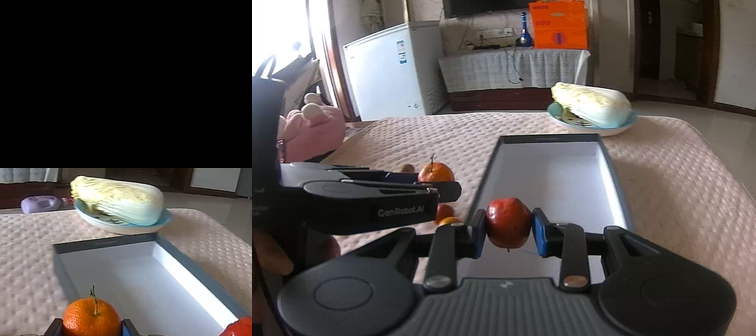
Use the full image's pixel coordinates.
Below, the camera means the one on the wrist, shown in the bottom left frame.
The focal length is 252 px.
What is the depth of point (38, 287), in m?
0.33
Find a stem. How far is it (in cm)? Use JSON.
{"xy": [96, 303], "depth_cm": 15.0}
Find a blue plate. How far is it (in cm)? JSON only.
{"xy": [164, 220], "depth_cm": 49.0}
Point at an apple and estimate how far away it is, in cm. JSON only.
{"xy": [243, 333], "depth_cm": 12.6}
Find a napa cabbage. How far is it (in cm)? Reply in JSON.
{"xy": [116, 200], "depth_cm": 47.8}
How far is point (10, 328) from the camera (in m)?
0.26
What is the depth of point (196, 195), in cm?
261.9
